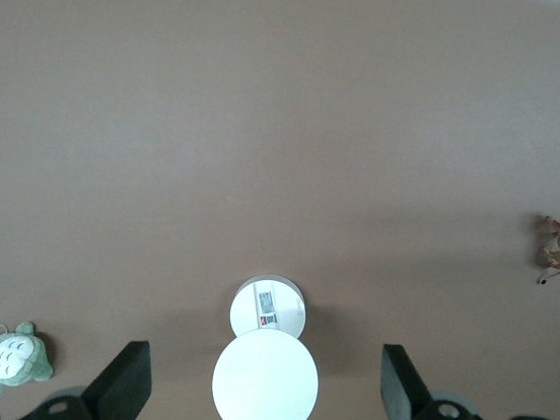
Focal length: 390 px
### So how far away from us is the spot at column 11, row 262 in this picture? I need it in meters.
0.635 meters.

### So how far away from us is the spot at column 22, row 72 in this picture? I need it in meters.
0.607 meters.

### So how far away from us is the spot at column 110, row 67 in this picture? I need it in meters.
0.606 meters.

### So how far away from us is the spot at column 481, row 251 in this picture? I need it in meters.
0.630 meters.

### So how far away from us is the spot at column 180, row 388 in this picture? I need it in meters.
0.655 meters.

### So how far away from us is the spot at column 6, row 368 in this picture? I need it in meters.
0.587 meters.

